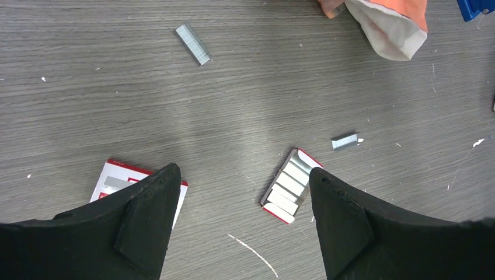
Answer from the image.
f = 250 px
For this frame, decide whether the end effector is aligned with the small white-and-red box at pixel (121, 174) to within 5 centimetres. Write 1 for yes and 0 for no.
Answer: 0
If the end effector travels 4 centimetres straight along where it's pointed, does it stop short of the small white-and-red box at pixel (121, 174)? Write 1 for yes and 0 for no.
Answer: 0
